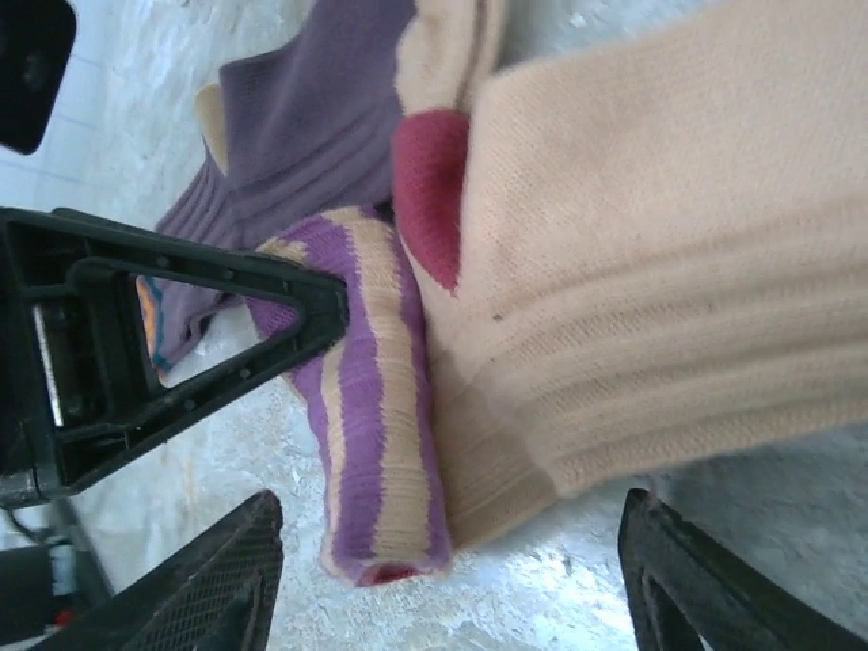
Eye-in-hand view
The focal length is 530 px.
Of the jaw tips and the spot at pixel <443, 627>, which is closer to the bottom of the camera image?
the spot at pixel <443, 627>
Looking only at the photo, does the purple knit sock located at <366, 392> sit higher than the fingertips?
yes
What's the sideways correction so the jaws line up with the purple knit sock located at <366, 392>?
left by 0.7 in
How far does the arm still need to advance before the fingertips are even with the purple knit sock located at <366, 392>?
1.3 in
